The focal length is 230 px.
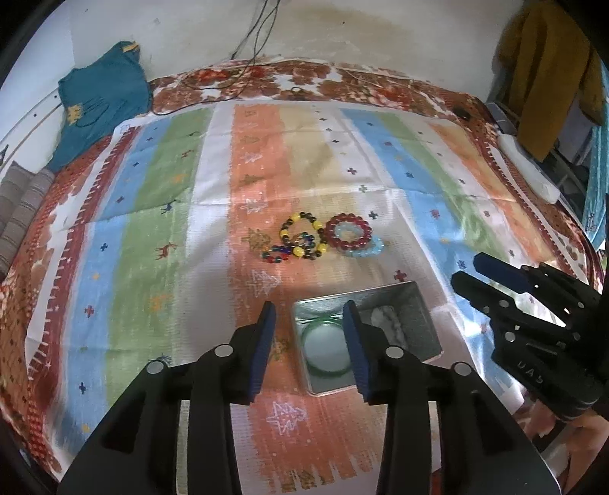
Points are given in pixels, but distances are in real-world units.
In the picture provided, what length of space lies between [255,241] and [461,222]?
0.392m

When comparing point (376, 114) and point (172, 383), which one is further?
point (376, 114)

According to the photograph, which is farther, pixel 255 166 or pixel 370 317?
pixel 255 166

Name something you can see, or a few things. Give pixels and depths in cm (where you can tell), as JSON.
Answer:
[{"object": "striped cloth", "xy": [152, 213], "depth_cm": 31.9}, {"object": "small multicoloured bead bracelet", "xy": [276, 257]}, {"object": "green bangle", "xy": [324, 368]}, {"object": "teal garment", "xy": [99, 99]}, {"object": "yellow-and-dark beaded bracelet", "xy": [303, 236]}, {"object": "light blue beaded bracelet", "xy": [365, 249]}]

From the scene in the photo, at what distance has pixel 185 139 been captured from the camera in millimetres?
440

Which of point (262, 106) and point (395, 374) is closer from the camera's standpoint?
point (395, 374)

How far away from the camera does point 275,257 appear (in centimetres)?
30.9

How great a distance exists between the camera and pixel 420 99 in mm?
728

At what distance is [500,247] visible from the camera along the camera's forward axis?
380 millimetres

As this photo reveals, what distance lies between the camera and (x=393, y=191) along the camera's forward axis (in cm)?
39.9

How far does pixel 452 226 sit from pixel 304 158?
1.044 feet

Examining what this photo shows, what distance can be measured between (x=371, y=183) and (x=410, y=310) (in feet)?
0.837

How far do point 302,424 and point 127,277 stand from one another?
0.293 m

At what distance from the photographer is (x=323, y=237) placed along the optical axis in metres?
0.337

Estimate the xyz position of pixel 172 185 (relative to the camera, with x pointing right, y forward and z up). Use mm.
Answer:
(-243, 358, 118)

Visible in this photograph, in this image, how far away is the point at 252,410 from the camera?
19.4 cm

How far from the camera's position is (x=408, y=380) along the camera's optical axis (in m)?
0.061

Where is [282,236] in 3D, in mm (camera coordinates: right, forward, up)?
(-36, 328, 21)
